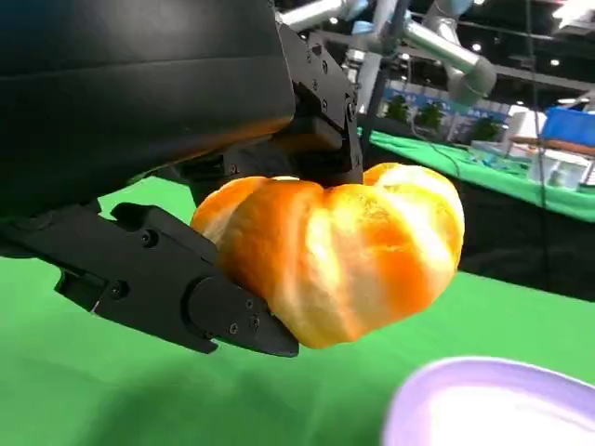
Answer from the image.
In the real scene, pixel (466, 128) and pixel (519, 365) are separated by 200 inches, point to point.
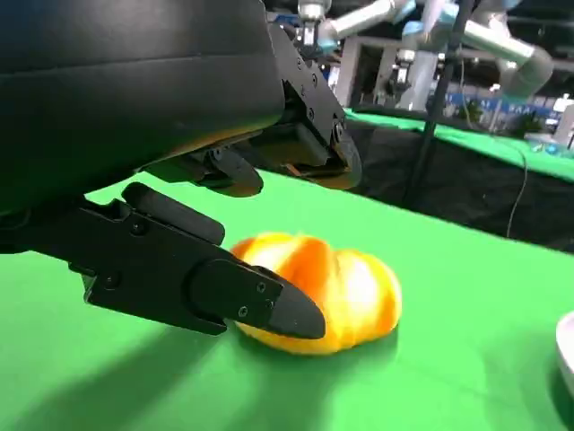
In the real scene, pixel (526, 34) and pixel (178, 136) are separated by 243 inches, point to point.
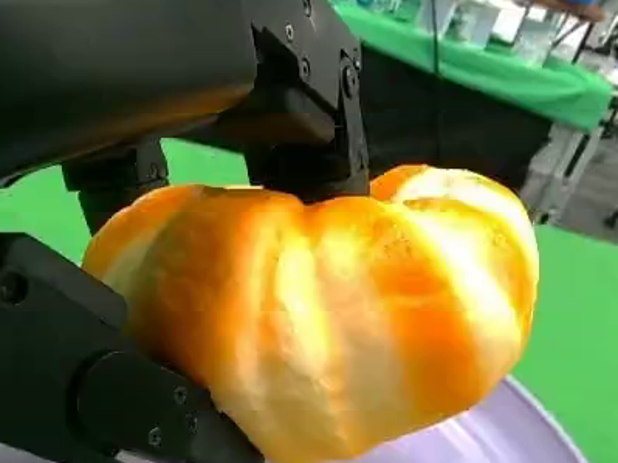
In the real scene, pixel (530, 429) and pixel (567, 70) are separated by 33 inches, point to point.
